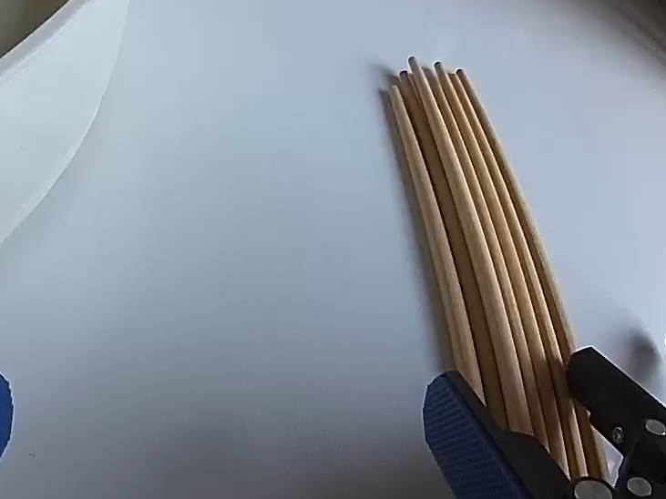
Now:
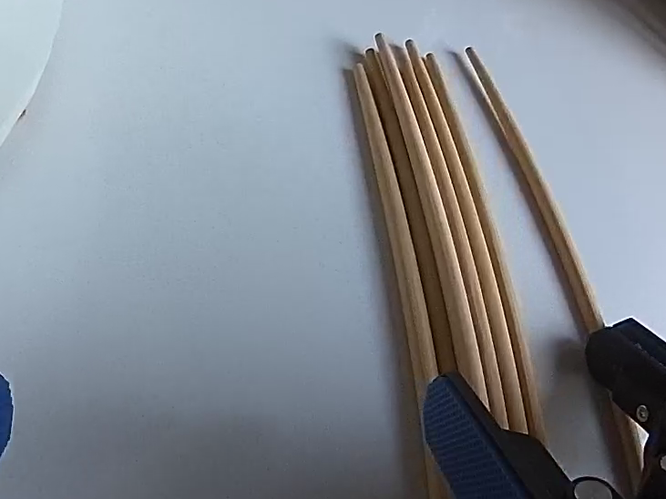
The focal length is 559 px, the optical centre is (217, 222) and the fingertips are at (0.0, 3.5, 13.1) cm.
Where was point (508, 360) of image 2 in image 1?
[541, 359]
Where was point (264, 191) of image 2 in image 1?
[315, 207]
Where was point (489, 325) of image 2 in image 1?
[525, 327]
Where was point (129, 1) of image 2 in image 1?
[177, 26]
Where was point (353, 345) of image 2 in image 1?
[401, 348]
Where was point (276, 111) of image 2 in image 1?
[320, 132]
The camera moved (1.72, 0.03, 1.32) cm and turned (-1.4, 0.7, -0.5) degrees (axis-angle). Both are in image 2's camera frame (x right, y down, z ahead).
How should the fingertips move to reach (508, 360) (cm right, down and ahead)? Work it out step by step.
In image 1: (541, 359)
Lens distortion: too large to triangulate
Depth by eye ≈ 15.4 cm
Right of the camera ≈ 9.1 cm
Down from the camera ≈ 4.3 cm
Offset = (right, down, depth) − fingertips = (9.1, 4.3, 15.4) − (0.0, 3.5, 13.1) = (9.1, 0.8, 2.3) cm
Would the fingertips close on that exact spot? no
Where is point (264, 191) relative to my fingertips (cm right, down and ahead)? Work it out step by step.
In image 1: (315, 207)
Lens distortion: small
Without the rotation = (315, 207) rotated by (1.4, -0.7, 0.5) degrees = (308, 194)
Shift in x = 308 − 264 = 44 px
Pixels from centre = 308 − 217 = 91 px
Depth = (focal length × move right − pixels from centre × move ahead) / shift = (559 × 1.72 − 91 × 1.32) / 44 = (961.48 − 120.12) / 44 = 841.36 / 44 = 19.1 cm
Right of the camera = (x − centre x) × depth / focal length = (264 − 217) × 19.1 / 559 = 1.6 cm
Down from the camera = (y − centre y) × depth / focal length = (191 − 222) × 19.1 / 559 = -1.1 cm
Offset = (right, down, depth) − fingertips = (1.6, -1.1, 19.1) − (0.0, 3.5, 13.1) = (1.6, -4.6, 6.0) cm
Would the fingertips close on that exact spot? no
